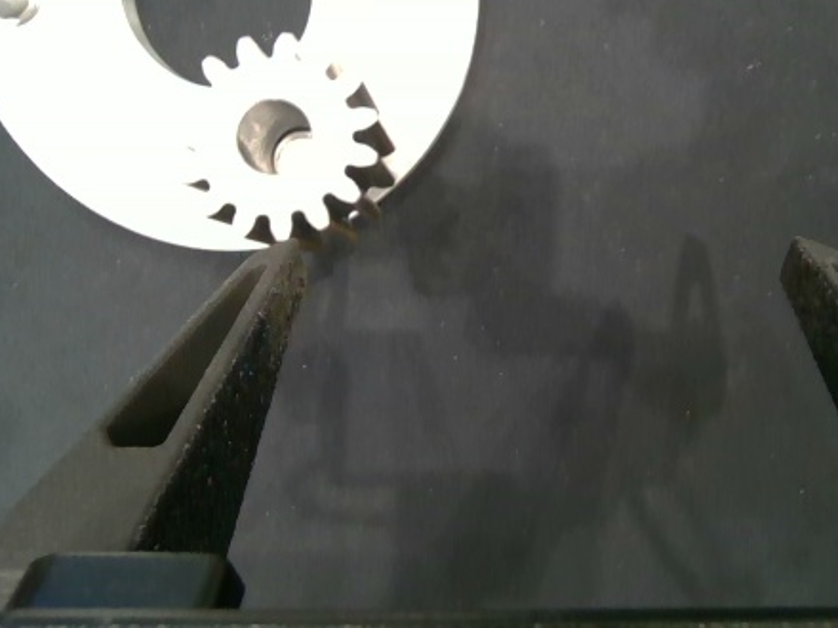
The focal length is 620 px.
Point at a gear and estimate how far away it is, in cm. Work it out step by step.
Pixel: (294, 145)
Edge pixels: (201, 142), (383, 133)
Size in the image = √((383 - 201)² + (142 - 133)²) = 182 px
Real size ≈ 4.0 cm
Depth = focal length × real size / size in the image = 620 × 4.0 / 182 = 13.6 cm
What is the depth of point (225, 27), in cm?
17.0
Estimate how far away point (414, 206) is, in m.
0.178
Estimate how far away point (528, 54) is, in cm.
17.2
